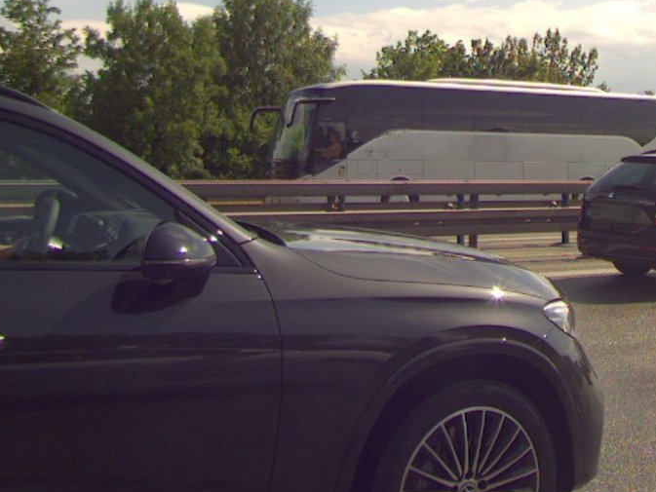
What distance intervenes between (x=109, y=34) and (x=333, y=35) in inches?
425

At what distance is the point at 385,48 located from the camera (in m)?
52.1

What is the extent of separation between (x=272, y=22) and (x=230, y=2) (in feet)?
6.41

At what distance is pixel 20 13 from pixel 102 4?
958cm

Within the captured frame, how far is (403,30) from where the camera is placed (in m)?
55.0

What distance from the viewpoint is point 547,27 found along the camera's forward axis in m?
45.0

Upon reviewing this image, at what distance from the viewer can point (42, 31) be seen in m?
43.7

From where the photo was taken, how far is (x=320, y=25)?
4332cm

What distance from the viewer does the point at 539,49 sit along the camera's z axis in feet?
151

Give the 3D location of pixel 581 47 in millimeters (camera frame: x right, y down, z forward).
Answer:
(12370, -9272, 45104)

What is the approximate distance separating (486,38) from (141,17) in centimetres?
1565

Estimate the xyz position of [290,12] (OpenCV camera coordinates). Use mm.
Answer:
(-1608, -10062, 42423)

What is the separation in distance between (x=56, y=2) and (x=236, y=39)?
879 cm

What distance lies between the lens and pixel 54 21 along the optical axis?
4333 cm

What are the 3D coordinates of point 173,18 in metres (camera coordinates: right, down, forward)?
(-5.56, -8.00, 35.17)

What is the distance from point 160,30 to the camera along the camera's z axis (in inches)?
1381

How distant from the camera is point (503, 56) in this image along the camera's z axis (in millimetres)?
40926
